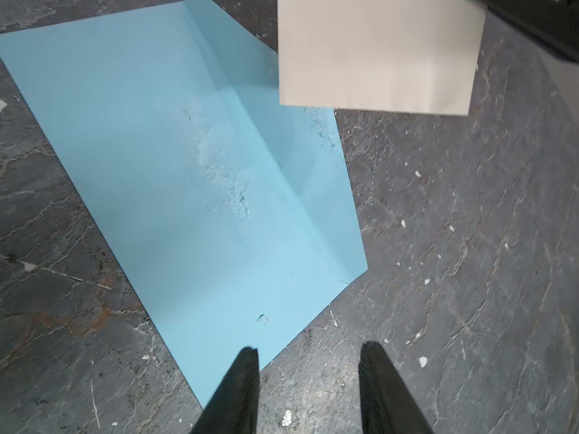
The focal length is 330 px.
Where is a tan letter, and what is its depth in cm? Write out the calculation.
Pixel: (369, 20)
Edges: (278, 10), (484, 10)
Apparent size = 484 - 278 = 206 px
Actual size: about 8.8 cm
Distance from the camera = focal length * actual size / apparent size = 330 * 8.8 / 206 = 14.1 cm
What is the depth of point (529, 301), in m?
0.32
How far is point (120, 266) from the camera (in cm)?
16.9
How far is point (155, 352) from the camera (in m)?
0.17
